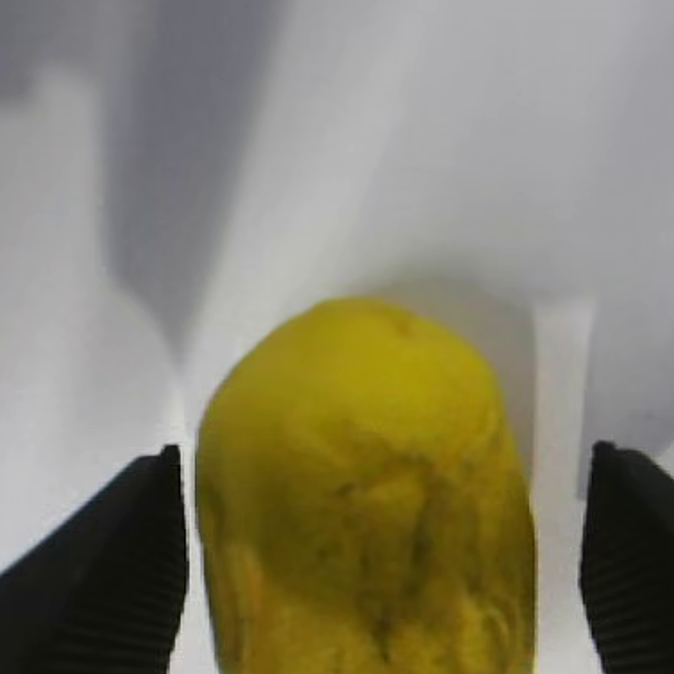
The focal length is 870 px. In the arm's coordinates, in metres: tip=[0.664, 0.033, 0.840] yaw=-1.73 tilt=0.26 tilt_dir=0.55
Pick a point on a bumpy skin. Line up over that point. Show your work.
Bumpy skin: at (369, 549)
Going straight down, the gripper lands at: (379, 512)
Offset right in the image ≈ 0.002 m
Offset up in the image ≈ 0.002 m
Image right, in the arm's axes = (cos(yaw), sin(yaw)) = (cos(-1.73), sin(-1.73)) = (-0.159, -0.987)
Image up, in the arm's axes = (-sin(yaw), cos(yaw)) = (0.987, -0.159)
Move = offset right · image right + offset up · image up = 0.002 · (-0.159, -0.987) + 0.002 · (0.987, -0.159) = (0.002, -0.002) m
Goal = tip + move = (0.664, 0.033) + (0.002, -0.002) = (0.666, 0.031) m
Distance to move = √(0.002² + (-0.002)²) = 0.003 m
Lined up already (within 0.02 m)? 0.003 < 0.02, so yes
